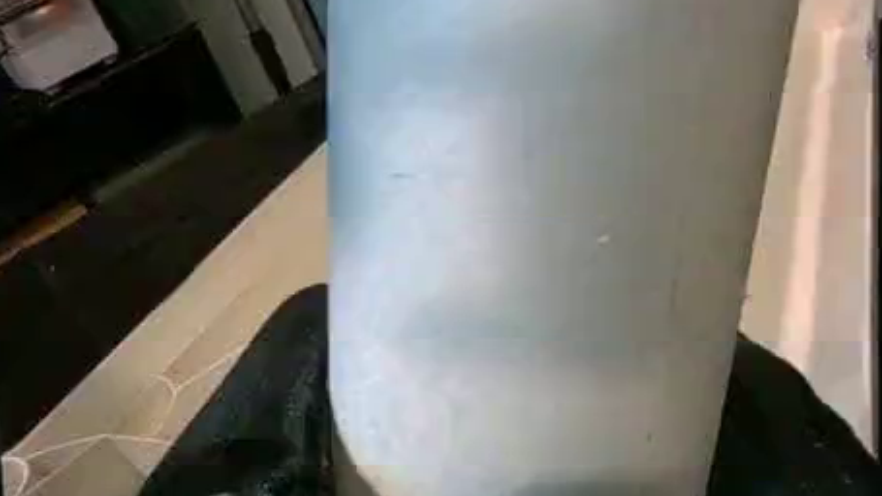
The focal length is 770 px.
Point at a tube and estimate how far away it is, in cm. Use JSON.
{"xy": [537, 200], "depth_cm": 5.9}
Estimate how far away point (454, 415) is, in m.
0.067
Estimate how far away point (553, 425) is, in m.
0.066
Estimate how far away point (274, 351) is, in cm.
8.4
